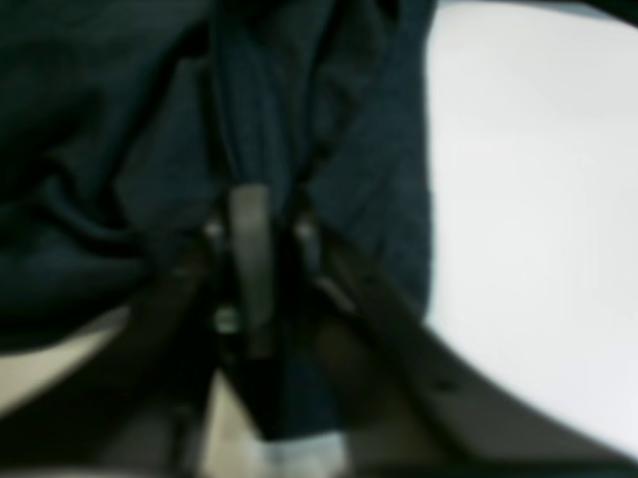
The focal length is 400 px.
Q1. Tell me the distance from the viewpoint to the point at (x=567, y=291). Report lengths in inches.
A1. That's 5.3 in.

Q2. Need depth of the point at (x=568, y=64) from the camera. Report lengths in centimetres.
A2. I'd say 16.4 cm.

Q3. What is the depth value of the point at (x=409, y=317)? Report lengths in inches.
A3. Somewhere near 2.9 in.

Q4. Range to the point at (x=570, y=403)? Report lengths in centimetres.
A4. Depth: 12.3 cm.

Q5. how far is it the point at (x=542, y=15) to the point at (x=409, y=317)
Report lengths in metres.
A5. 0.160 m

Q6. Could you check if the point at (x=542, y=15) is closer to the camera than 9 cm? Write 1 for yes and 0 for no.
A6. 0

